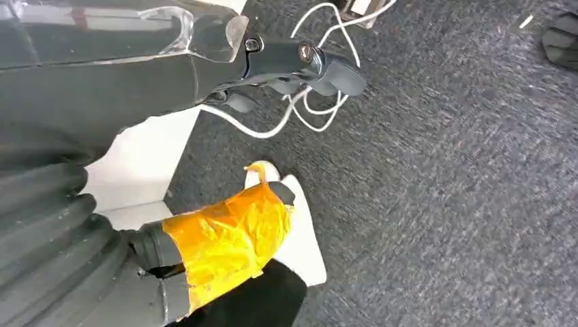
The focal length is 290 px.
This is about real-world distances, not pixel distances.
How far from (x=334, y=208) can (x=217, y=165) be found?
0.43 metres

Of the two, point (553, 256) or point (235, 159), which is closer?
point (553, 256)

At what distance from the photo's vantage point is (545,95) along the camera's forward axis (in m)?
0.49

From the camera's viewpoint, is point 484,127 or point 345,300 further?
point 345,300

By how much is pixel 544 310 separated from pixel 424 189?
0.895ft

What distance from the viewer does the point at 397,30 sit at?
639 mm

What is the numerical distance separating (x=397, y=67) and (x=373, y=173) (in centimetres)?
23.8

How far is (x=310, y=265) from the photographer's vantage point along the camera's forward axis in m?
0.67

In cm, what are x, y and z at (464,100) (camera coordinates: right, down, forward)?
(33.2, -12.5, 56.3)

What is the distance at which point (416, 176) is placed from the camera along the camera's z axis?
610 millimetres

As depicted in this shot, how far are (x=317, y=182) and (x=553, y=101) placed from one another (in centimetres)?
48.0

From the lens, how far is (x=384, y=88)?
0.65 m

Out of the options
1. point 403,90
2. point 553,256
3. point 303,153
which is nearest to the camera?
point 553,256

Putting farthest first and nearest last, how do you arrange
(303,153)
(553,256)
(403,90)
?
(303,153)
(403,90)
(553,256)

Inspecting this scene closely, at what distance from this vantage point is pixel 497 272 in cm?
52.6

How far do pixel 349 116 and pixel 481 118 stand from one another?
0.27 meters

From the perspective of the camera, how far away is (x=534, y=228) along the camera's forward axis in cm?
49.7

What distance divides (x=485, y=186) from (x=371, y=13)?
0.45 m

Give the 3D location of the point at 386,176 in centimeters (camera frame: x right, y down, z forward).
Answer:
(20.4, 2.5, 64.5)

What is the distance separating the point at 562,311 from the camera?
475 mm

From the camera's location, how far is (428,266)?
59.3cm

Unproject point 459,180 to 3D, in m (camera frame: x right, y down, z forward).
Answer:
(0.323, 0.030, 0.565)

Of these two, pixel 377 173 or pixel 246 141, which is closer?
pixel 377 173
